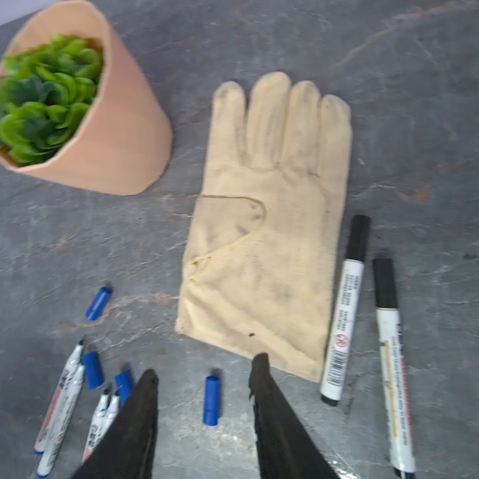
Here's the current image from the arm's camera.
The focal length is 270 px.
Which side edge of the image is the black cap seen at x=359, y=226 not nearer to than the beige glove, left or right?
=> Left
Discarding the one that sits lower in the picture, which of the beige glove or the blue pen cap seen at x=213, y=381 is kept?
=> The beige glove
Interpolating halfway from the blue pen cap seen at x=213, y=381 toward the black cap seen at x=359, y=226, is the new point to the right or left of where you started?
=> Right
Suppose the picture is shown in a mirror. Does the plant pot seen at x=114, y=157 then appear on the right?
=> Yes
